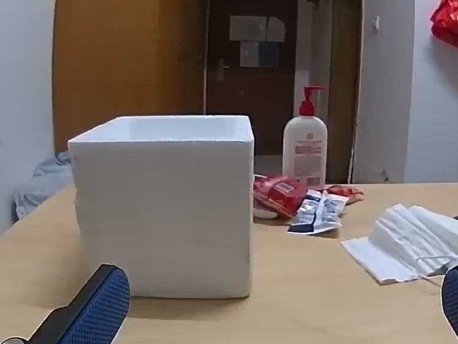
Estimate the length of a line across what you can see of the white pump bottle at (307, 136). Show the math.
Real size ≈ 7.8 cm
Endpoints: (283, 135), (326, 137)
Apparent size = √((326 - 283)² + (137 - 135)²) = 43 px
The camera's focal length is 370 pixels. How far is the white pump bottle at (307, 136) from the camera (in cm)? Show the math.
Depth = focal length × real size / apparent size = 370 × 7.8 / 43 = 67.1 cm
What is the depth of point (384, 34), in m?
2.101
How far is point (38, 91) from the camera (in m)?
1.505
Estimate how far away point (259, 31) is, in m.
4.153
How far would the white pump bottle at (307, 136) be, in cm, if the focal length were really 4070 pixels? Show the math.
Depth = focal length × real size / apparent size = 4070 × 7.8 / 43 = 738.3 cm
